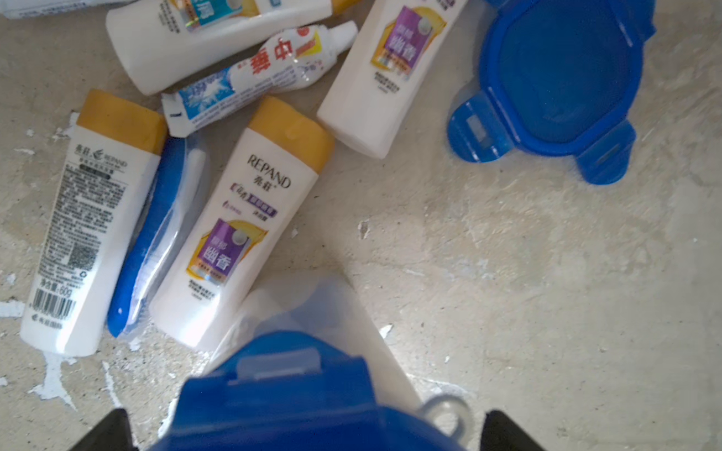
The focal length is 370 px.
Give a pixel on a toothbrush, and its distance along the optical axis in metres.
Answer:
(151, 234), 0.172 metres

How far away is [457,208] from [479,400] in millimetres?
105

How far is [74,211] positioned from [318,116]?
0.399 ft

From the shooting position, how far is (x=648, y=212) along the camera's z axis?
0.238 m

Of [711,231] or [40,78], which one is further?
[711,231]

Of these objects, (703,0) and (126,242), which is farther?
(703,0)

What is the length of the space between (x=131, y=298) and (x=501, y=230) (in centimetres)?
20.0

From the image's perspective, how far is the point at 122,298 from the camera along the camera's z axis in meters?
0.171

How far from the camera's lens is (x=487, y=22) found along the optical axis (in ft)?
0.691

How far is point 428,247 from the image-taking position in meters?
0.215

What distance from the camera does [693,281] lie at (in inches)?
9.72

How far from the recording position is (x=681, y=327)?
248mm

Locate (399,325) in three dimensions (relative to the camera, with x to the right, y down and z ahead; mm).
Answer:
(20, 53, 215)

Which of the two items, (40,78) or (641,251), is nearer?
(40,78)

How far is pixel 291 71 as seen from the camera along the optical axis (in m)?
0.181

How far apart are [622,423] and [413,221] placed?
170 mm

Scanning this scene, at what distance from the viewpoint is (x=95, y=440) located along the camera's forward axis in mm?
73

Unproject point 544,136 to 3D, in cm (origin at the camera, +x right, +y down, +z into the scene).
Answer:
(9.4, -4.4, 21.3)
